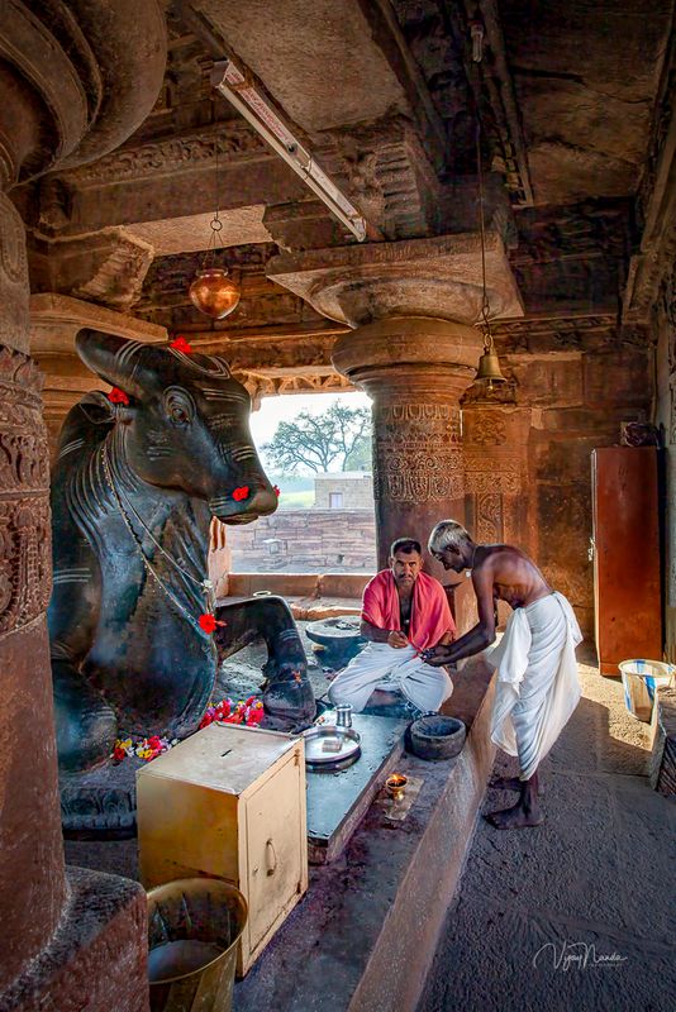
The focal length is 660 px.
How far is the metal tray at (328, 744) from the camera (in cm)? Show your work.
Edges: (304, 746), (360, 746)
Physical span ≈ 24.3 cm
Apparent span = 360 − 304 = 56 px
Depth = focal length × physical span ÷ apparent span = 660 × 24.3 ÷ 56 = 286.4 cm
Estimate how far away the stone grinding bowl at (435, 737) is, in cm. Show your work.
Edges: (405, 736), (466, 736)
Physical span ≈ 28.2 cm
Apparent span = 466 − 405 = 61 px
Depth = focal length × physical span ÷ apparent span = 660 × 28.2 ÷ 61 = 305.1 cm
